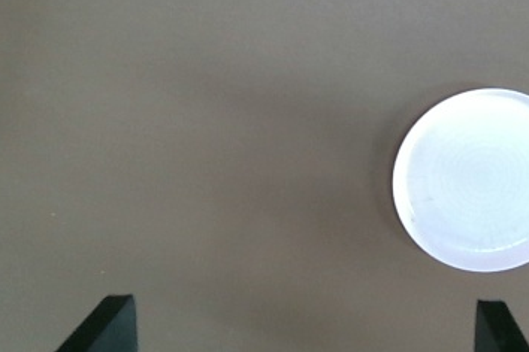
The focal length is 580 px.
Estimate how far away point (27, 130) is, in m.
0.578
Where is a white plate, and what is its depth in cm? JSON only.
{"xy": [489, 167], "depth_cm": 56.5}
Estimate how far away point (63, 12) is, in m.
0.558
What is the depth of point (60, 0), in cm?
55.6
